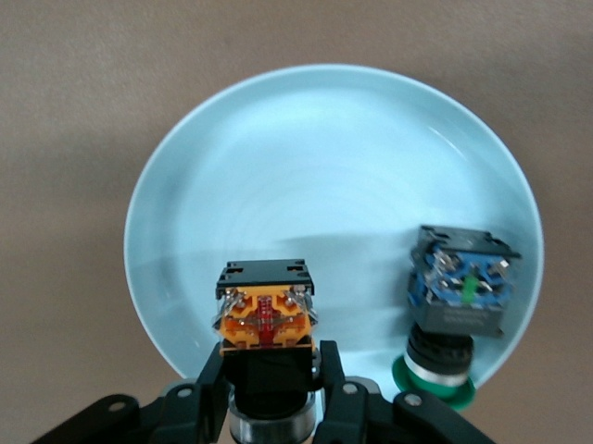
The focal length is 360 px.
**How far from the camera would you say point 570,120 is (mm)? No need to be exact.**
146

**How far away does point 214,122 sit from the point where this was shot (mm)? No need to be exact.**
149

**What's the camera depth reading for point 498,159 (mm)? No need to be exact.**
139

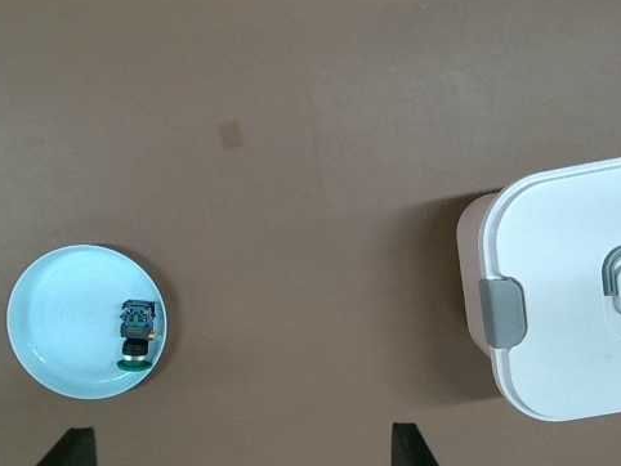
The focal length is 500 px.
**How far from the camera would you say point 259,65 is (mm)? No need to be exact.**
568

**How far away does point 604,53 sit from the point where this was shot (mm)? No need to be exact.**
602

**What's the camera depth reading for point 280,155 (mm)? No need to be exact.**
580

